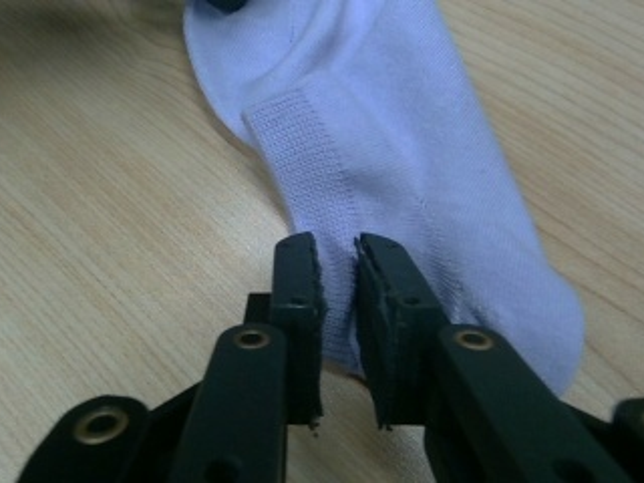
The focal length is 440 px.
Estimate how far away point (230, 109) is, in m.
0.129
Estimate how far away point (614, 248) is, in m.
0.116
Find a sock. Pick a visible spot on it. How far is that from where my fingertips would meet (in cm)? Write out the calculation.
Where the fingertips would meet: pixel (331, 266), depth ≈ 11.2 cm
Sock: pixel (335, 83), depth ≈ 10.3 cm
Ahead = object depth − fingertip depth = 10.3 − 11.2 = -0.9 cm
Right of the fingertips ≈ 0.0 cm
Down from the fingertips ≈ -4.4 cm
Straight-line distance = √(ahead² + right² + down²) = √((-0.9)² + 0.0² + (-4.4)²) = 4.5 cm
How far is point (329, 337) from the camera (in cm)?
9.0
